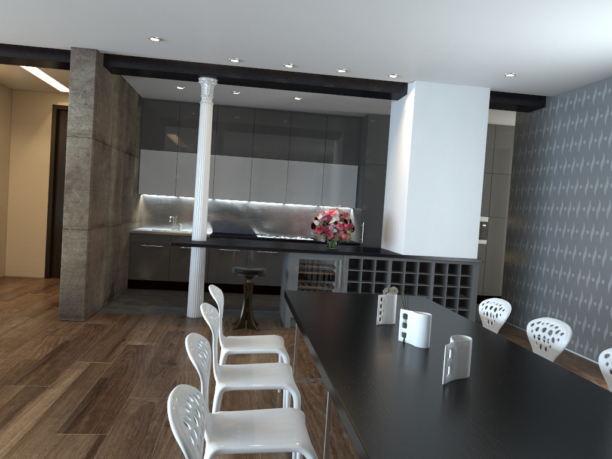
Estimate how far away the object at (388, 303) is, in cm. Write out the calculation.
Opposite edges: (389, 286), (385, 324)
Real size ≈ 23.7 cm
Size in pixels = √((389 − 385)² + (324 − 286)²) = 38 px
Focal length ≈ 530 px
Depth = focal length × real size / size in pixels = 530 × 23.7 / 38 = 330.6 cm
